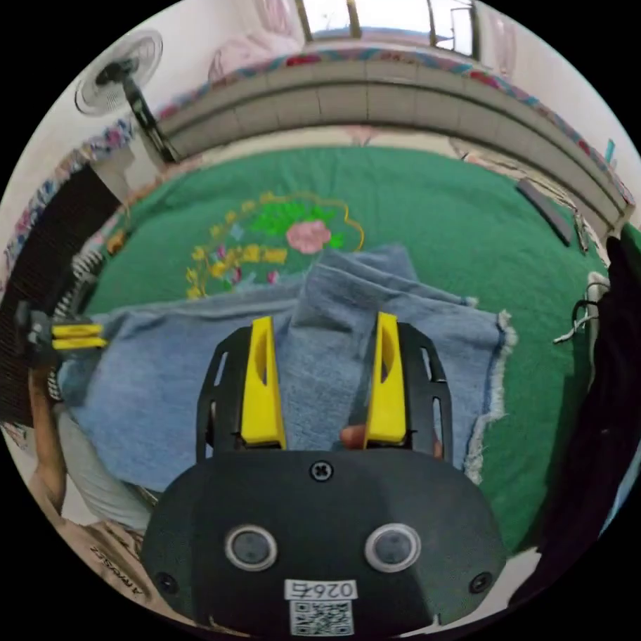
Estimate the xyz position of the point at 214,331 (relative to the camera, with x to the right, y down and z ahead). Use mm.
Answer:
(-178, 18, 303)

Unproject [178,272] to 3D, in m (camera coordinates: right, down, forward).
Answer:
(-0.328, -0.111, 0.384)

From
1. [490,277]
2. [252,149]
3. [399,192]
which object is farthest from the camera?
[252,149]

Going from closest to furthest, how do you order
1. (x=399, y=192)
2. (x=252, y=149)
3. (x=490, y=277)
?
(x=490, y=277) < (x=399, y=192) < (x=252, y=149)

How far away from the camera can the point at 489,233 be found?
11.77 inches

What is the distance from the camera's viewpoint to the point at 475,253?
11.30 inches

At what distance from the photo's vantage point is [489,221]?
0.31 m

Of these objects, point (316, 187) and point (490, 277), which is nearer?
point (490, 277)

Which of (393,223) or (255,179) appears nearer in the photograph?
(393,223)

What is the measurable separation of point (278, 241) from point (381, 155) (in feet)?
1.34

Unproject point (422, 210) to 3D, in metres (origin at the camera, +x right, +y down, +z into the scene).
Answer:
(0.208, -0.228, 0.339)

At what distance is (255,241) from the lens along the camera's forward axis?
14.80 inches

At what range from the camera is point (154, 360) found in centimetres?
29.6

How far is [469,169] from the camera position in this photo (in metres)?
0.38

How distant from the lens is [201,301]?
0.33m

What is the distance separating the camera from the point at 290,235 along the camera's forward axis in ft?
1.20

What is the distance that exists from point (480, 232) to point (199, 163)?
1142 millimetres

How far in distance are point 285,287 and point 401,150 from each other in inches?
22.36

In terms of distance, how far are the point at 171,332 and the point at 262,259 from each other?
0.741 ft

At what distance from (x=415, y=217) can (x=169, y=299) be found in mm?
539

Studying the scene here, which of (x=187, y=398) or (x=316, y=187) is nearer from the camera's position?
(x=187, y=398)

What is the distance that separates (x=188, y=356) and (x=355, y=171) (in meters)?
0.55

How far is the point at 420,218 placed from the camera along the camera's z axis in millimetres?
330
